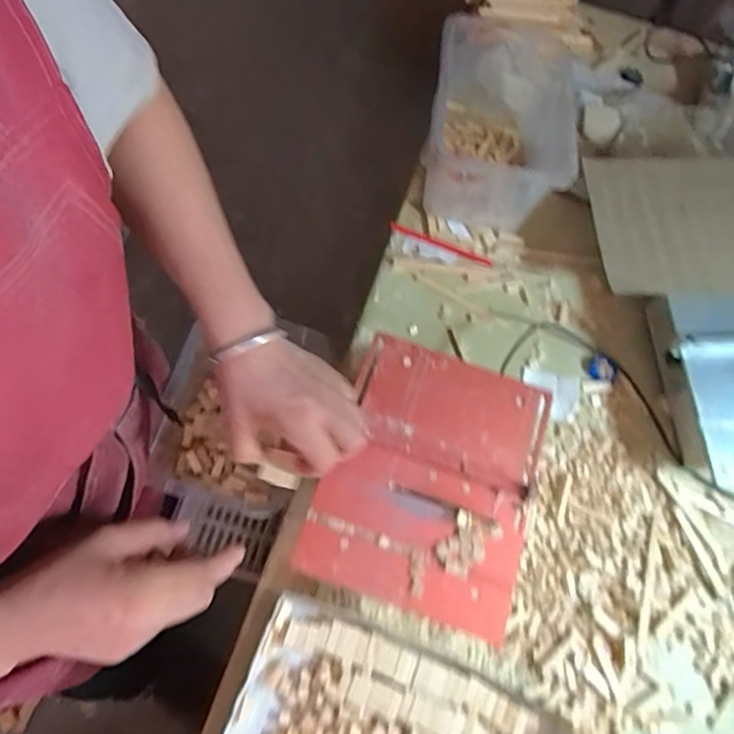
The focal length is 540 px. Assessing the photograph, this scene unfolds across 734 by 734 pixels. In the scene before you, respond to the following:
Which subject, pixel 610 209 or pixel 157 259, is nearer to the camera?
pixel 157 259

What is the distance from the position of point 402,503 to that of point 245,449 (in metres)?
0.158

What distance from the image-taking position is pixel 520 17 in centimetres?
85.1

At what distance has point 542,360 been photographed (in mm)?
711

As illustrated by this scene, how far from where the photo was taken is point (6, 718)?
107.0cm

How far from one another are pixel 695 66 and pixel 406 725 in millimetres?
985

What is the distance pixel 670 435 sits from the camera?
67.8 centimetres

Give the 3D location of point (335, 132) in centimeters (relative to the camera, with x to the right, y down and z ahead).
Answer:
(-10.0, -74.5, 164.1)

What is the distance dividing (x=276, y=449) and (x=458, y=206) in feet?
1.535

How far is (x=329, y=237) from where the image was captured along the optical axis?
1.662 meters

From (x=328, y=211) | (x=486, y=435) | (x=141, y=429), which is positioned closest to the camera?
(x=141, y=429)

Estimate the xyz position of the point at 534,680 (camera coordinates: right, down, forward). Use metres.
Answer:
(0.173, 0.321, 0.581)

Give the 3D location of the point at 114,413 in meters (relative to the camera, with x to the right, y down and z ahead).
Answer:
(-0.152, 0.027, 0.327)

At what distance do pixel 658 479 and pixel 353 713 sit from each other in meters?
0.429

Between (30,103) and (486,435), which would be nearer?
(30,103)

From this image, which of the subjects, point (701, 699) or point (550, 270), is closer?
point (701, 699)

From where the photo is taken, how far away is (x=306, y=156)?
1670 mm

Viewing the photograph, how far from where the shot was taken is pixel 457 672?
1.804 ft

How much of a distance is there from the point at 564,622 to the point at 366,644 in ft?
0.719

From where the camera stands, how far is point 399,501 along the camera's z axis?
0.513 metres

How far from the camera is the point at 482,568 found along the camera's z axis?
1.639ft

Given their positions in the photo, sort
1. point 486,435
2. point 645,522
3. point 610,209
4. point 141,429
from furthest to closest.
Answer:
1. point 610,209
2. point 645,522
3. point 486,435
4. point 141,429

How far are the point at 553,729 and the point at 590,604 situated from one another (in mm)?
126
